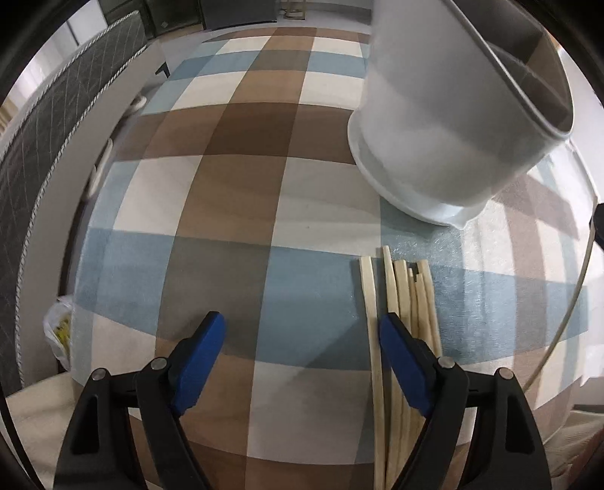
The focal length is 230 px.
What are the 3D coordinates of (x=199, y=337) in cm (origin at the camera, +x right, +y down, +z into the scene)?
(-4.4, 3.5, 8.9)

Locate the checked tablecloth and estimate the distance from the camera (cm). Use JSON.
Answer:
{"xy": [234, 180], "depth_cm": 14.2}

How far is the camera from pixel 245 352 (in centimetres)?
11.4

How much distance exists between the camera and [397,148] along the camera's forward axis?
0.10 meters

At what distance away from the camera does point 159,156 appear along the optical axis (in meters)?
0.15

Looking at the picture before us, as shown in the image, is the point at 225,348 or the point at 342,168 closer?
the point at 225,348

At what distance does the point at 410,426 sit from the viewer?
0.322 feet

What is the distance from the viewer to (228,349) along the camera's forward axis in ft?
0.37

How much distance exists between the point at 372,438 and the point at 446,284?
0.342 feet

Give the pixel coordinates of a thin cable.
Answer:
(564,323)

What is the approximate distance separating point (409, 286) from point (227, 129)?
17.0cm

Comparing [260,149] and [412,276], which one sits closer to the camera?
[412,276]

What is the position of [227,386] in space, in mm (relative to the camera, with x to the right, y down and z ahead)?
(-40, 71, 108)

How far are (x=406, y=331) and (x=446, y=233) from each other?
81mm

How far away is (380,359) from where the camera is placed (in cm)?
11.1

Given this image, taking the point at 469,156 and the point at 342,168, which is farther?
the point at 342,168

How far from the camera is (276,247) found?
0.426 ft

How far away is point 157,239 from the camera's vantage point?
0.427 feet

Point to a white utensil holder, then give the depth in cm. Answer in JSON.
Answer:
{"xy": [449, 143], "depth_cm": 7.1}

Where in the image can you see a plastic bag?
(57, 331)

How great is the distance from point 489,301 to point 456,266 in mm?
39
